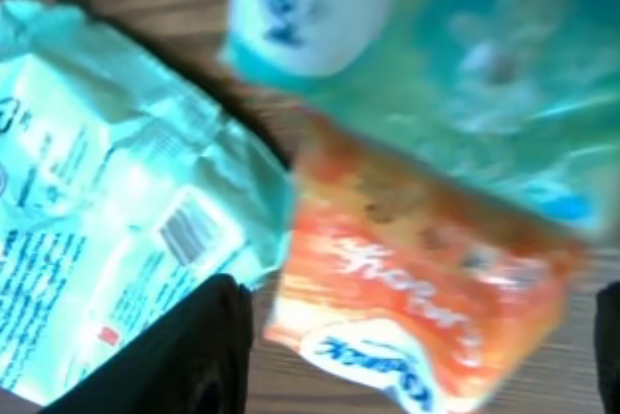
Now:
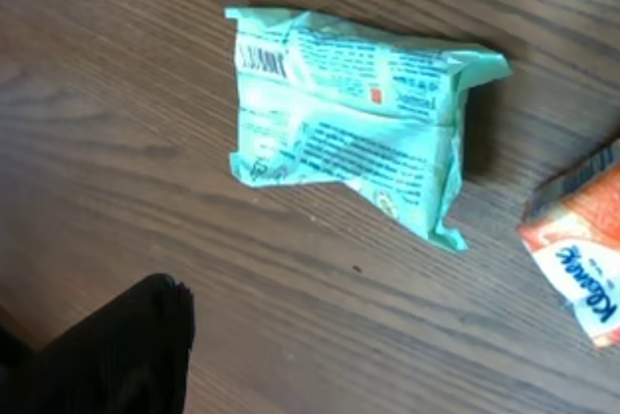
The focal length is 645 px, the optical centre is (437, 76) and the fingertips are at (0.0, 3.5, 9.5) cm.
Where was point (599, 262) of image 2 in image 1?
[376, 339]
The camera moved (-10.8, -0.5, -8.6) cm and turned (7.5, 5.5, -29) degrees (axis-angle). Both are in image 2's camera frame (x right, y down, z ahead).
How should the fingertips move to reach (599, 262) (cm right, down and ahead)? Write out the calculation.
In image 1: (376, 339)
Lens distortion: small
Without the rotation = (376, 339) rotated by (-7.5, -5.5, 29) degrees = (157, 362)
Shift in x = 157 − 599 = -442 px
Pixels from centre = 157 − 437 = -280 px
Depth = (focal length × move right − pixels from centre × move ahead) ÷ shift = (645 × (-10.8) − (-280) × (-8.6)) ÷ (-442) = (-6966 − 2408) ÷ (-442) = -9374 ÷ (-442) = 21.2 cm
Right of the camera = (x − centre x) × depth ÷ focal length = (599 − 437) × 21.2 ÷ 645 = 5.3 cm
Down from the camera = (y − centre y) × depth ÷ focal length = (262 − 76) × 21.2 ÷ 645 = 6.1 cm
From the fingertips = (right, down, depth) − fingertips = (5.3, 6.1, 21.2) − (0.0, 3.5, 9.5) = (5.3, 2.6, 11.7) cm
If I closed now, would that point be between the fingertips? no
